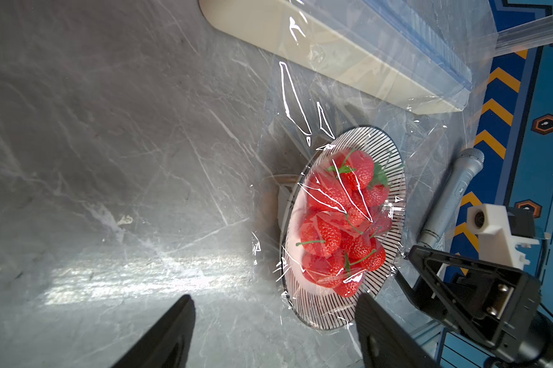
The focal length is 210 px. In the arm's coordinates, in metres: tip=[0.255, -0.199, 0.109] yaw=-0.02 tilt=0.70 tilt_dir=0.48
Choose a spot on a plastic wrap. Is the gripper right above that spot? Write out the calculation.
Plastic wrap: pixel (332, 120)
Spot straight below the gripper: (207, 237)
Gap right in the picture: about 0.142 m
Gap up in the picture: about 0.095 m
Picture right, in the arm's axes = (cos(yaw), sin(yaw)) = (cos(-0.02), sin(-0.02)) = (1.000, -0.020)
Picture up, in the arm's axes = (-sin(yaw), cos(yaw)) = (0.020, 1.000)
Move = gap right * picture right + gap up * picture up = 0.142 * (1.000, -0.020) + 0.095 * (0.020, 1.000) = (0.144, 0.092) m
Target = tip + move = (0.255, -0.199) + (0.144, 0.092) = (0.399, -0.107) m
Distance to move = sqrt(0.144^2 + 0.092^2) = 0.171 m
Lined up (within 0.02 m)? 0.171 >= 0.02, so no
